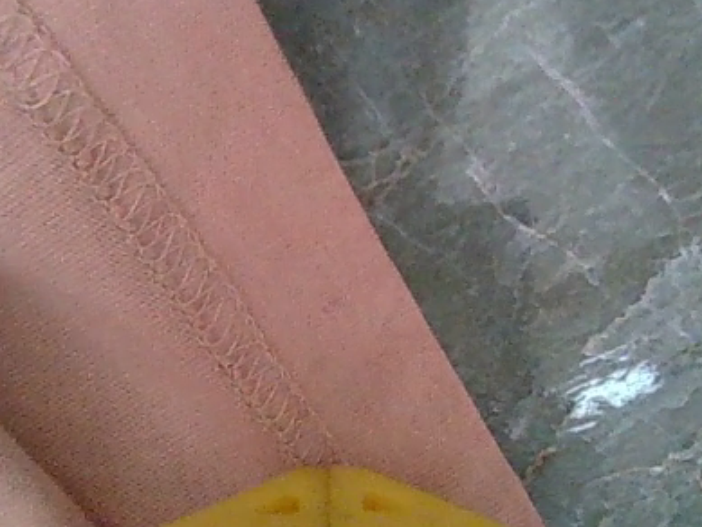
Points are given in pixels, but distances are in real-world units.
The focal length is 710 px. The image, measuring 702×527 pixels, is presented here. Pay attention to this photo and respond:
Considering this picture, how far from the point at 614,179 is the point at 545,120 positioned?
0.039 feet

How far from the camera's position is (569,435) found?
100 mm

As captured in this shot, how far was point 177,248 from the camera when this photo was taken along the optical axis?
83 millimetres

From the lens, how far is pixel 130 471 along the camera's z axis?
0.09 metres

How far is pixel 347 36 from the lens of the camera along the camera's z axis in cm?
8.4

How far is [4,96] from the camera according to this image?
0.08m

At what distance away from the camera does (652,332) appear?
9.5 centimetres

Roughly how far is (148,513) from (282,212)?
4.4 cm

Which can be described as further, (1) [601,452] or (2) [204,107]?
(1) [601,452]

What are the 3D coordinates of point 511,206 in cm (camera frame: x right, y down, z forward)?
(2.0, -0.7, 9.0)

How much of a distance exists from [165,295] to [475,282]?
1.56 inches

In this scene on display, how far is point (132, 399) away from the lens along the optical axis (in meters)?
0.09

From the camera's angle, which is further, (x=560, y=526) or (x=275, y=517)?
(x=560, y=526)

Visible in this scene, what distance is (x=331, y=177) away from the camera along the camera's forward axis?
0.273ft

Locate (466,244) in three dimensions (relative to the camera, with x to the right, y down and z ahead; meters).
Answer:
(0.015, -0.003, 0.091)

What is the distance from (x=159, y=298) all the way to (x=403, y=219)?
0.104 feet

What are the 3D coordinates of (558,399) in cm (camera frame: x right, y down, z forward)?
(2.8, 1.9, 9.8)

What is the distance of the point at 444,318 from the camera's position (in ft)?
0.31

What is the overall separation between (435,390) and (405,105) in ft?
0.12
